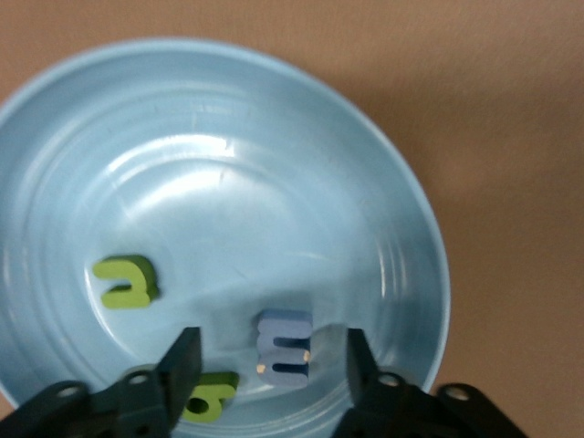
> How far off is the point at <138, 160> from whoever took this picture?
14.7 cm
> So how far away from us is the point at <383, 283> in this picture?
14.8 cm
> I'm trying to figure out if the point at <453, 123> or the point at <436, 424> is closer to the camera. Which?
The point at <436, 424>
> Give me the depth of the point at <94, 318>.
16.9 cm
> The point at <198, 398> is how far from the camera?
17.4 cm
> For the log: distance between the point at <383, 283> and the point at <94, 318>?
13.7 cm
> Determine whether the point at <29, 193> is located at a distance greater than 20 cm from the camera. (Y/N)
N
